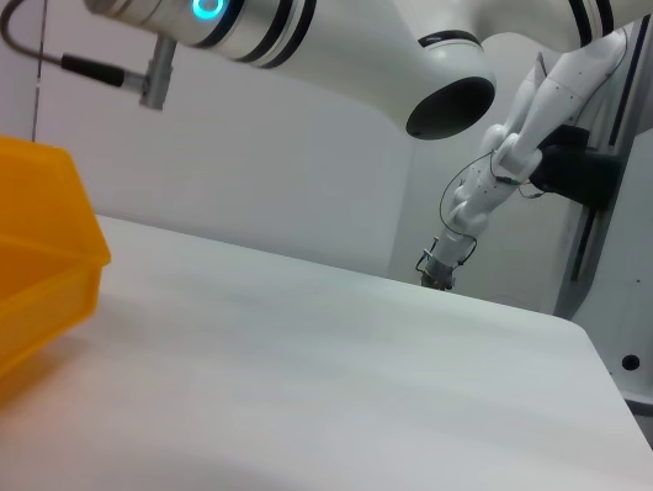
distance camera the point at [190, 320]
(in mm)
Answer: 557 millimeters
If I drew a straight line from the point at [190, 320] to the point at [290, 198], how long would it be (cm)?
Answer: 26.2 centimeters
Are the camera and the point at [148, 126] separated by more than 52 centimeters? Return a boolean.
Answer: true
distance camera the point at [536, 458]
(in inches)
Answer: 17.5 inches
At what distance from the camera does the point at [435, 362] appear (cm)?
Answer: 56.5 centimeters
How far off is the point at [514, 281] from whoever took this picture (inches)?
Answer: 105.2 inches
